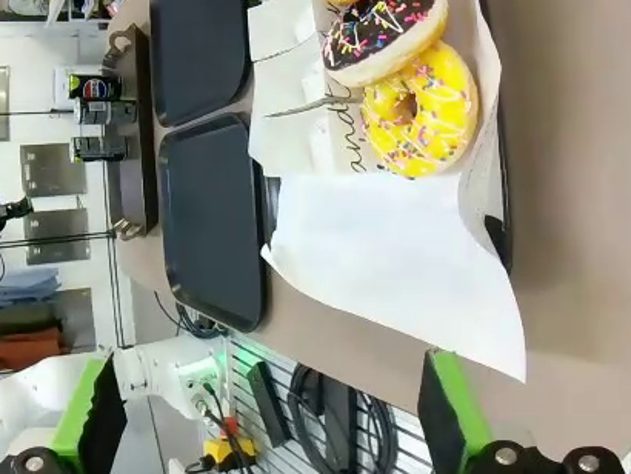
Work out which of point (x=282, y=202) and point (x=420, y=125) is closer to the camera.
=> point (x=420, y=125)
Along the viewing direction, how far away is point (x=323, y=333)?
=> approximately 52.9 centimetres
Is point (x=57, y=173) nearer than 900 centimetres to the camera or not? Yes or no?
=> yes
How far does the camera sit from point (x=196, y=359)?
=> approximately 110.1 centimetres
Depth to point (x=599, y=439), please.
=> approximately 28.8 centimetres
